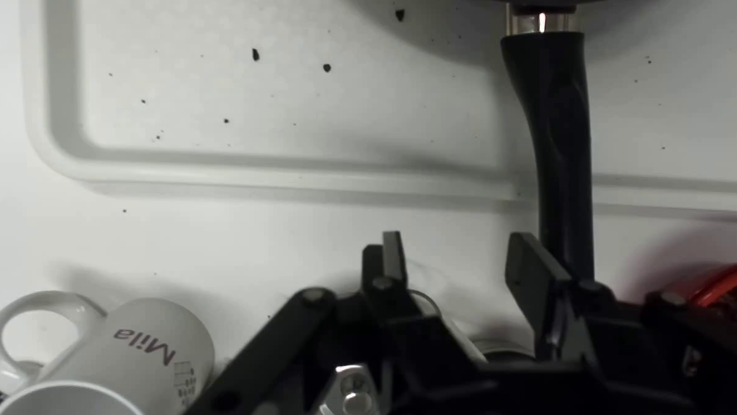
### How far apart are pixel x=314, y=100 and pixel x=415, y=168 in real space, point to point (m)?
Somewhere around 0.074 m.

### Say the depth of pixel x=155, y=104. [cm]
It's 26.8 cm away.

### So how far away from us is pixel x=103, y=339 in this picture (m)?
Approximately 0.240 m.

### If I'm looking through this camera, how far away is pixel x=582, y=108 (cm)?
Somewhere near 21.8 cm.

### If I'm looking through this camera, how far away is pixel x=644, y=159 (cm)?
Roughly 29.4 cm from the viewpoint.

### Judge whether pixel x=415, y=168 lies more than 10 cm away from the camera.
yep

